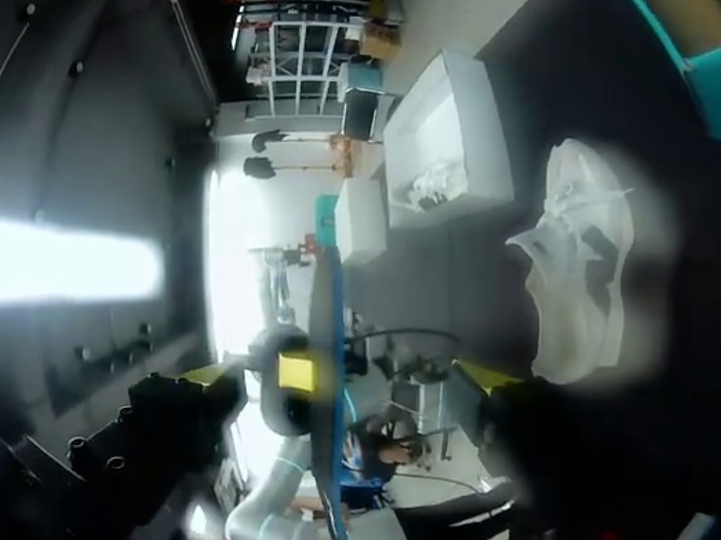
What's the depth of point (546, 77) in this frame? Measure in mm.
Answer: 298 millimetres
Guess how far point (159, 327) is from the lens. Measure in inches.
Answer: 142.8 inches
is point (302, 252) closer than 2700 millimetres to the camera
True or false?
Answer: True
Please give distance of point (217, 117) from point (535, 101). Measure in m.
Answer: 5.398 metres
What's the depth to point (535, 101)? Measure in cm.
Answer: 33.6 centimetres
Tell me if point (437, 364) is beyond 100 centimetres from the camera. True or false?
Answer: False
